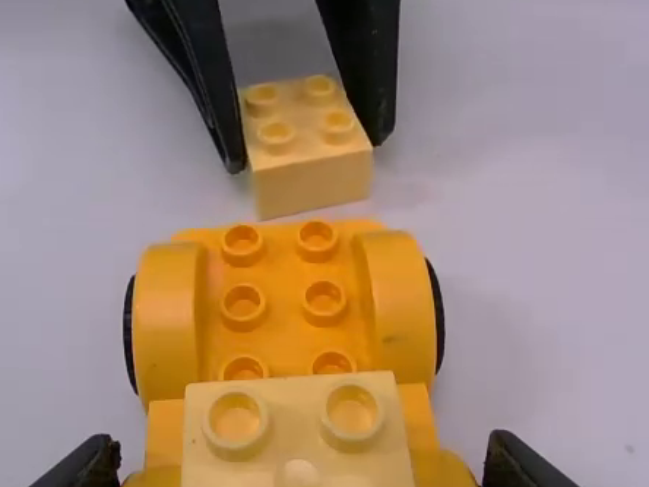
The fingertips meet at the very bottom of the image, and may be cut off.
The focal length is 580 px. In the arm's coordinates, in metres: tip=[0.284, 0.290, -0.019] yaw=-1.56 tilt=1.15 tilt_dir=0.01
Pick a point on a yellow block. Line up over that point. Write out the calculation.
Yellow block: pixel (297, 299)
Where the gripper would land: (305, 468)
Offset right in the image ≈ -0.002 m
Offset up in the image ≈ 0.035 m
Image right, in the arm's axes = (cos(yaw), sin(yaw)) = (cos(-1.56), sin(-1.56)) = (0.011, -1.000)
Image up, in the arm's axes = (-sin(yaw), cos(yaw)) = (1.000, 0.011)
Move = offset right × image right + offset up × image up = -0.002 × (0.011, -1.000) + 0.035 × (1.000, 0.011) = (0.035, 0.002) m
Goal = tip + move = (0.284, 0.290) + (0.035, 0.002) = (0.319, 0.292) m
Length of the move = √(0.035² + 0.002²) = 0.035 m
Already lined up (within 0.02 m)? 0.035 ≥ 0.02, so no
